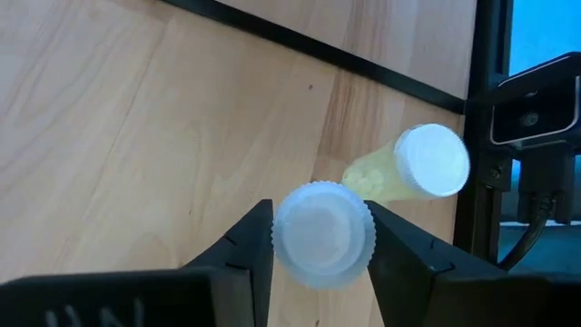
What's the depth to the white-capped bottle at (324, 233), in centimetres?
In camera coordinates, the white-capped bottle at (324, 233) has a depth of 8.8 centimetres.
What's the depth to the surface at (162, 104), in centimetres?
In camera coordinates, the surface at (162, 104) has a depth of 14.5 centimetres.
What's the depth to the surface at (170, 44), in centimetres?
In camera coordinates, the surface at (170, 44) has a depth of 15.1 centimetres.
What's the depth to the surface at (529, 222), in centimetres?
In camera coordinates, the surface at (529, 222) has a depth of 15.4 centimetres.
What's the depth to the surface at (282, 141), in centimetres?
In camera coordinates, the surface at (282, 141) has a depth of 15.8 centimetres.
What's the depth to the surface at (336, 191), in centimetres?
In camera coordinates, the surface at (336, 191) has a depth of 9.1 centimetres.
